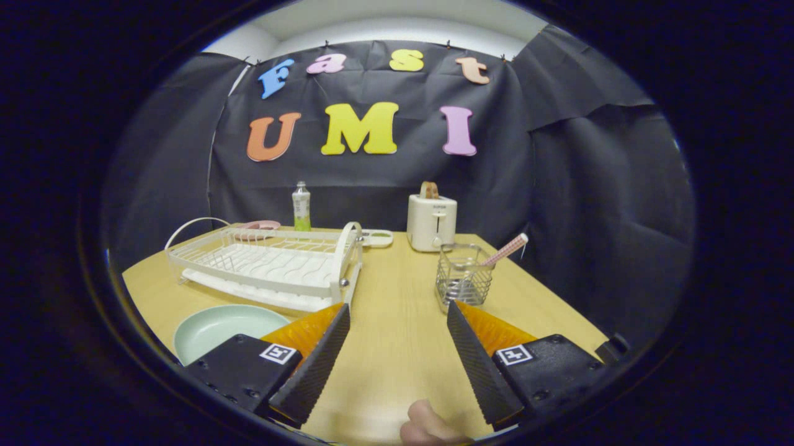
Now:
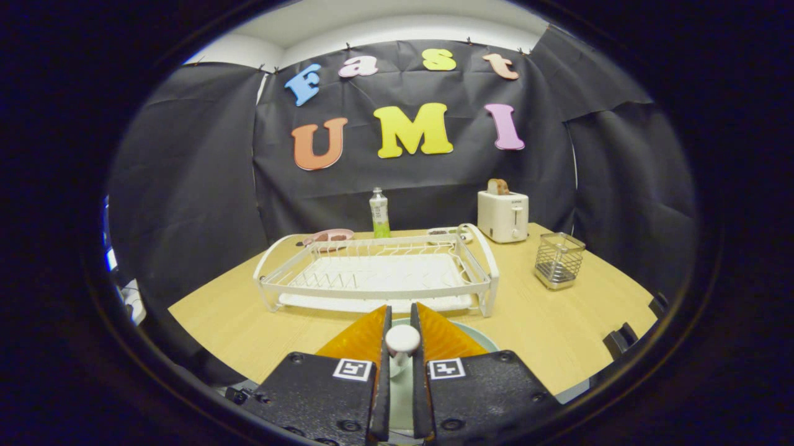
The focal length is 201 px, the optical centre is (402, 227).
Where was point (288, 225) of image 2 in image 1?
[232, 214]
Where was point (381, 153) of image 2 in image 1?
[324, 150]
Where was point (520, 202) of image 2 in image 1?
[445, 207]
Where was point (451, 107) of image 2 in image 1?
[404, 108]
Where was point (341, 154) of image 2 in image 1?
[288, 148]
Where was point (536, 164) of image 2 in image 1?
[489, 173]
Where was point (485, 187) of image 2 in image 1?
[419, 190]
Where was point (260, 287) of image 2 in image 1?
[169, 259]
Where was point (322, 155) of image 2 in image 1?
[270, 148]
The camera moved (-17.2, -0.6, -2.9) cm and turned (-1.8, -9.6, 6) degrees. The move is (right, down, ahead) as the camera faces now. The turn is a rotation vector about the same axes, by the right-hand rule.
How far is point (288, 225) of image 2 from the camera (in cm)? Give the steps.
Match in image 1: (232, 214)
Lens distortion: too large to triangulate
Estimated depth: about 98.2 cm
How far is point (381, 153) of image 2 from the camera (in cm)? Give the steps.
Match in image 1: (324, 150)
Lens distortion: too large to triangulate
Estimated depth: about 88.8 cm
